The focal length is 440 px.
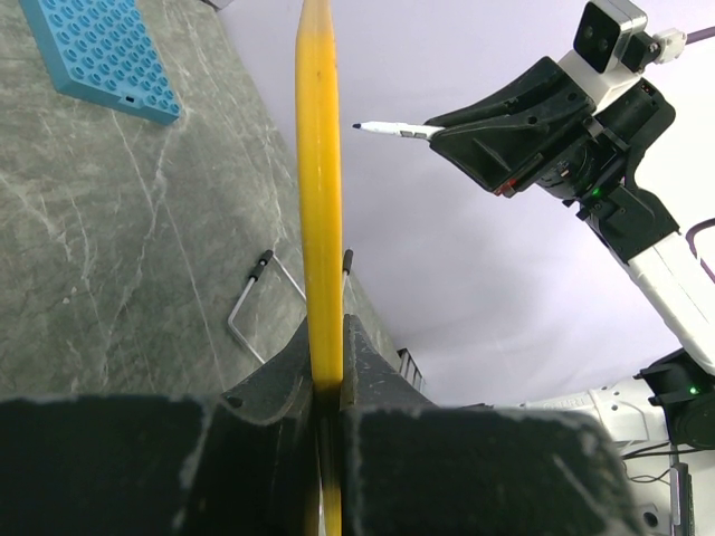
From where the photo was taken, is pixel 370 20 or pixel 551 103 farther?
pixel 370 20

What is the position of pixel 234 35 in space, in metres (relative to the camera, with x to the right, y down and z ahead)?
(-0.214, -0.413, 0.760)

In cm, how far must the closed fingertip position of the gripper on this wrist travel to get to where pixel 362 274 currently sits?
69.8

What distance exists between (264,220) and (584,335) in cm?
62.3

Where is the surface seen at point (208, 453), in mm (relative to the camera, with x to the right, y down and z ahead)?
(-12, 15, 35)

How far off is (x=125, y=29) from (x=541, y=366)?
2.741 ft

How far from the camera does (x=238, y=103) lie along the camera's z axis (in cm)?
64.9

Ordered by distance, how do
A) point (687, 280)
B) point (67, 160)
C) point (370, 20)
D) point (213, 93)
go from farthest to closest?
point (370, 20)
point (213, 93)
point (687, 280)
point (67, 160)

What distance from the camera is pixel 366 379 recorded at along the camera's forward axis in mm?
88

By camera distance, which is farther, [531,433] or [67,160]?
[67,160]

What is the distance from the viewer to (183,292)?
1.270ft

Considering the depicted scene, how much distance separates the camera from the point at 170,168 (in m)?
0.442

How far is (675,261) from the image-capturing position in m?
0.422

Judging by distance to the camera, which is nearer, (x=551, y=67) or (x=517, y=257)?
(x=551, y=67)

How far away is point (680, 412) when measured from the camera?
0.476 m

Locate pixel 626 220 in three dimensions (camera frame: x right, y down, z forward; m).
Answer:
(0.255, -0.048, 0.410)

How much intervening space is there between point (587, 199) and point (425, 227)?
390 mm

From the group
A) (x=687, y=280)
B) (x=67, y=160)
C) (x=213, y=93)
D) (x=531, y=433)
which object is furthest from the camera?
(x=213, y=93)

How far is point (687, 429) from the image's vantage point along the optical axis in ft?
1.553

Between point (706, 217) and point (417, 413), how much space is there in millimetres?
853

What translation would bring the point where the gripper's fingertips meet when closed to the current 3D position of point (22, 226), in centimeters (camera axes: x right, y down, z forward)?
(-20.9, -4.7, 13.0)

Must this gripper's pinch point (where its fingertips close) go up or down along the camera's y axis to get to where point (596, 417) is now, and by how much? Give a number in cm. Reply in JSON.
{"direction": "down", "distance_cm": 14.5}

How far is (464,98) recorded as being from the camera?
0.722 meters

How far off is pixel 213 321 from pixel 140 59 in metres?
0.274

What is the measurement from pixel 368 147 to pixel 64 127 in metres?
0.512

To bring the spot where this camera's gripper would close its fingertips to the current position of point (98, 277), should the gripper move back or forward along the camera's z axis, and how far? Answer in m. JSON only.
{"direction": "forward", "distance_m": 0.166}

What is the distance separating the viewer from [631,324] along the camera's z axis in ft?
2.579
